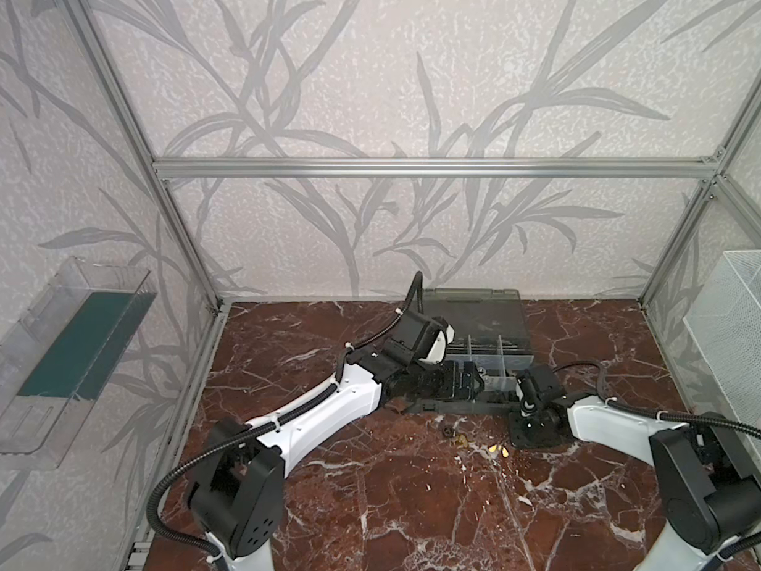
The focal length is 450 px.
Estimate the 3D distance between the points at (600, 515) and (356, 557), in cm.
47.0
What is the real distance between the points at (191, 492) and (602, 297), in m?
1.130
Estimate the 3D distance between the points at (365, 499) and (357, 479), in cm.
4.4
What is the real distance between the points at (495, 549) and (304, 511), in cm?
36.7
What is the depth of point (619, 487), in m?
0.913
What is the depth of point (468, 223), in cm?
111.1
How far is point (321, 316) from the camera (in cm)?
122.0
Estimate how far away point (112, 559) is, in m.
0.862
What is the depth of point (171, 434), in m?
1.036
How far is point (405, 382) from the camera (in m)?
0.657
